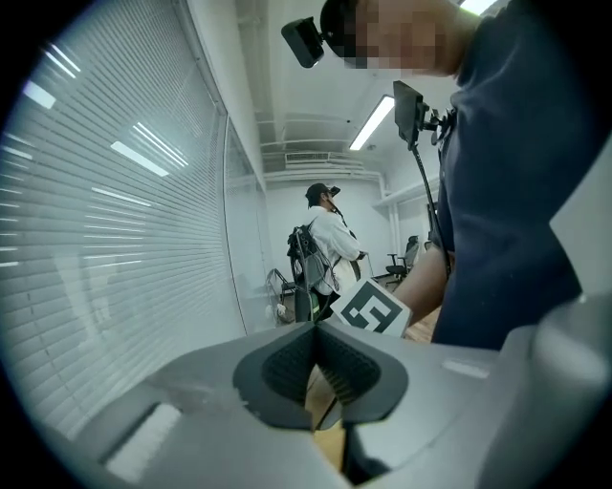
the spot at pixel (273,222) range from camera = 3146 millimetres
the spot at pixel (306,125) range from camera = 2270 millimetres
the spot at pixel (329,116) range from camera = 2081 millimetres
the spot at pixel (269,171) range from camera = 2983 millimetres
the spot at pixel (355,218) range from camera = 3518 millimetres
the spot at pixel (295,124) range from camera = 2213 millimetres
